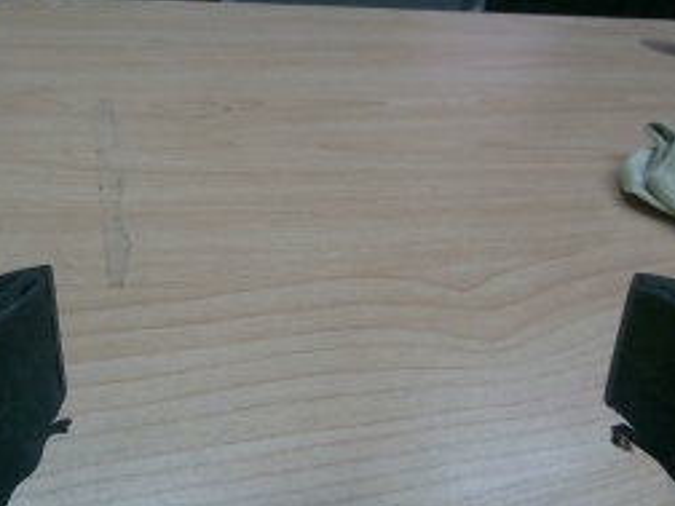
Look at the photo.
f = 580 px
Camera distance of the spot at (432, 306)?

20.5 centimeters.

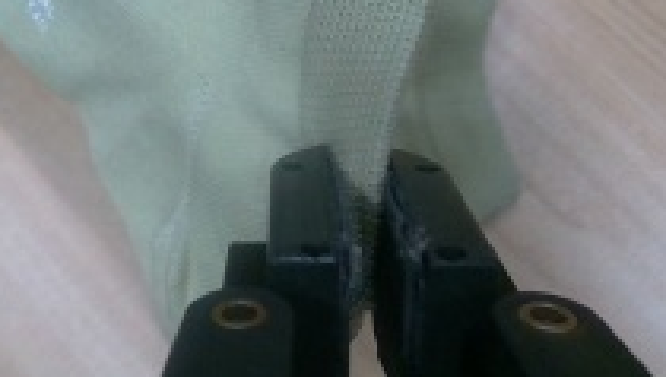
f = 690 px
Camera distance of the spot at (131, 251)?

18.2 centimeters.

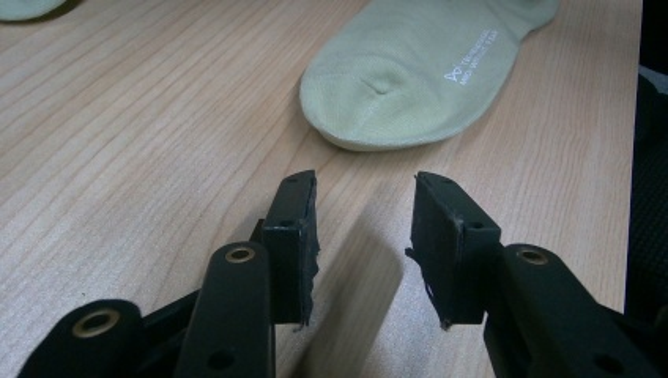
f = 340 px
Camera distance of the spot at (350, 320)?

10.1 centimeters.

